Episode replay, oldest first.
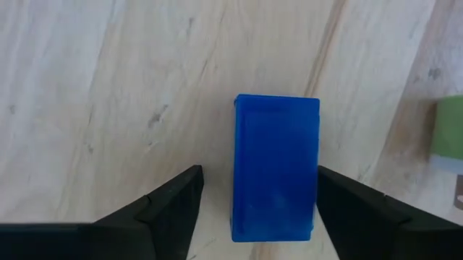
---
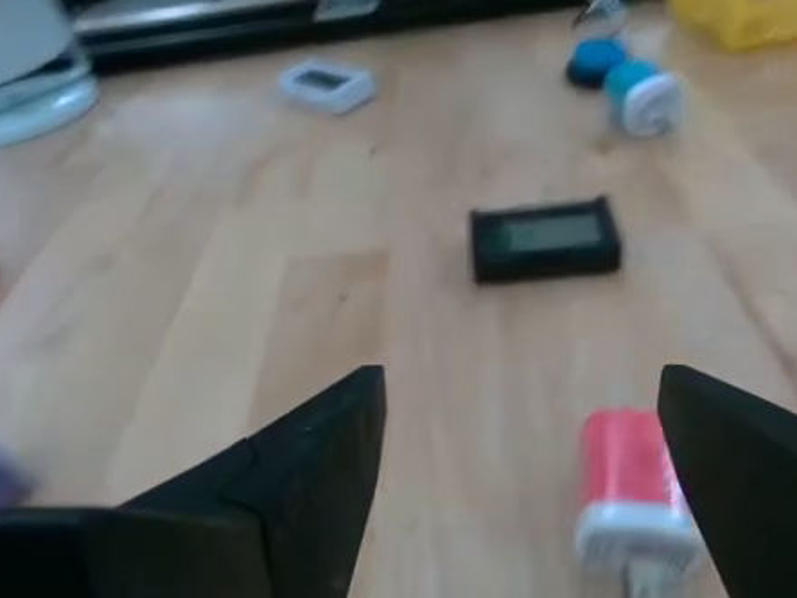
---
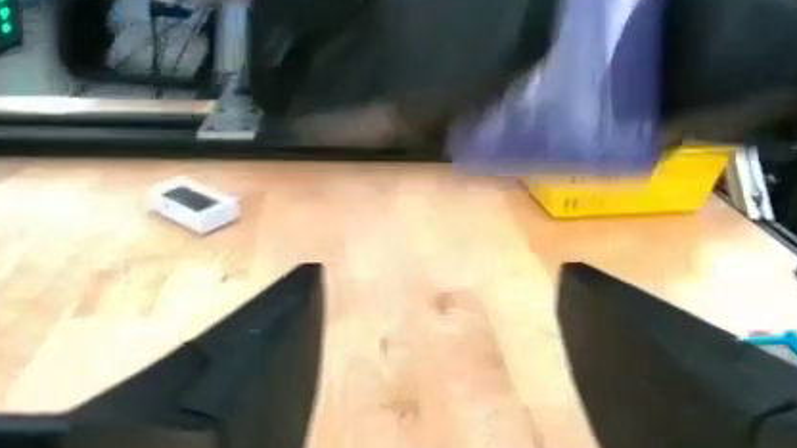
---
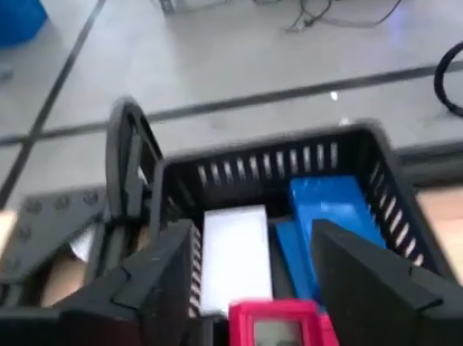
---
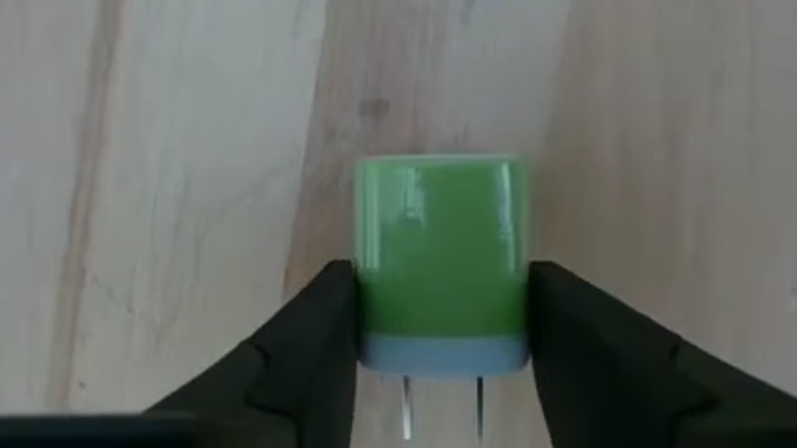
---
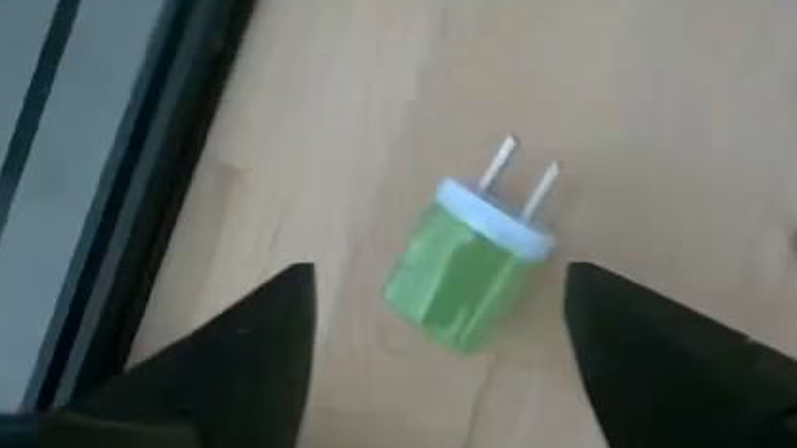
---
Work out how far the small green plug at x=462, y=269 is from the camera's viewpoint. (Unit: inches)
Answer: 5.4 in
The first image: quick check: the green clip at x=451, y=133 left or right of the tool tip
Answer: right
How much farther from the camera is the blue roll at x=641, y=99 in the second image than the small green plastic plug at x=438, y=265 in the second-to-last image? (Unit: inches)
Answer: 8.1 in
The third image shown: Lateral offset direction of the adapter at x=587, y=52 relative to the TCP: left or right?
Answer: right
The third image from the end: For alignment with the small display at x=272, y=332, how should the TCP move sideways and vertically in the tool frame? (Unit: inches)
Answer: right by 0.4 in, then down by 2.0 in
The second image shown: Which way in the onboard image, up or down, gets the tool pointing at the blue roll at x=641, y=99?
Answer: up
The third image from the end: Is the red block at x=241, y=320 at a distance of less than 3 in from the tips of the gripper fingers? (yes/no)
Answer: yes
